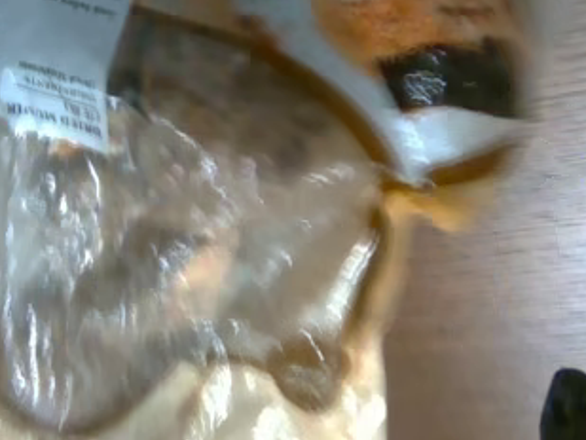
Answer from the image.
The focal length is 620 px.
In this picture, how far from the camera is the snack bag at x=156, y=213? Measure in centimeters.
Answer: Along the camera's viewing axis, the snack bag at x=156, y=213 is 13.5 centimeters out.
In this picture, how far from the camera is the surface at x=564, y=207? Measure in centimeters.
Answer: Along the camera's viewing axis, the surface at x=564, y=207 is 16.5 centimeters out.
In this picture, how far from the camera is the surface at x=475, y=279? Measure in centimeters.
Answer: Along the camera's viewing axis, the surface at x=475, y=279 is 17.8 centimeters out.
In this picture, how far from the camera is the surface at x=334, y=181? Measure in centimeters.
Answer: Along the camera's viewing axis, the surface at x=334, y=181 is 12.6 centimeters out.
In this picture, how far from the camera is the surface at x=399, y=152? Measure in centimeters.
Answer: Along the camera's viewing axis, the surface at x=399, y=152 is 12.2 centimeters out.
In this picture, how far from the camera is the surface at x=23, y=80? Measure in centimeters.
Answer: Along the camera's viewing axis, the surface at x=23, y=80 is 12.3 centimeters out.
